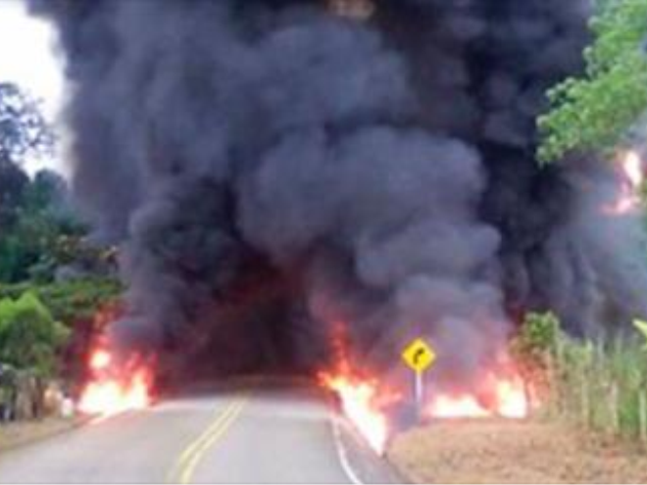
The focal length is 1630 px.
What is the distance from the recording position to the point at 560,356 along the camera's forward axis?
3421cm

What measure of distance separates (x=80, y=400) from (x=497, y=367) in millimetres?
13064

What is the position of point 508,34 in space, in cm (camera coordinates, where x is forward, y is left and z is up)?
(5423, -615, 692)

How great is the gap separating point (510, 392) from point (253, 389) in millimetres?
12757

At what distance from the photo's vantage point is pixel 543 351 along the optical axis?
39.3 meters

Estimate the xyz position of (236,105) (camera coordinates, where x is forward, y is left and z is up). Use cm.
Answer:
(5585, 298, 472)

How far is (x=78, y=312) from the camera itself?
53.6 meters

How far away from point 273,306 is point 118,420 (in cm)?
2324

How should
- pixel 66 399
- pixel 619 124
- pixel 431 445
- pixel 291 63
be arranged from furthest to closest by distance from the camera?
pixel 291 63 → pixel 66 399 → pixel 431 445 → pixel 619 124

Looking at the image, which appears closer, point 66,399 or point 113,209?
point 66,399

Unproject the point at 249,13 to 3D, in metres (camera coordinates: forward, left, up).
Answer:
(56.94, 2.59, 8.04)

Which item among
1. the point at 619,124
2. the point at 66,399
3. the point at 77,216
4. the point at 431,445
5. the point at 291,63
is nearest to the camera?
the point at 619,124

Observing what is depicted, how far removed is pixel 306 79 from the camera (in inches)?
2117

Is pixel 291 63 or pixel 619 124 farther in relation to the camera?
pixel 291 63

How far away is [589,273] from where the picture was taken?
194 feet

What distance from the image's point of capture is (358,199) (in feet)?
175

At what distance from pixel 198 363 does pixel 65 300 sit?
8.67m

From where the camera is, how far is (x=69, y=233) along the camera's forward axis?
66141 millimetres

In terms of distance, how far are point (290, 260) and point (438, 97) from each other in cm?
777

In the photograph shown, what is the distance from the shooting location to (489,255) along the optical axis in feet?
171

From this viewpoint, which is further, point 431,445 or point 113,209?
point 113,209

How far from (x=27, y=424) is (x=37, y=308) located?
5682 millimetres

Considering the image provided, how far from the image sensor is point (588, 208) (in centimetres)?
5820
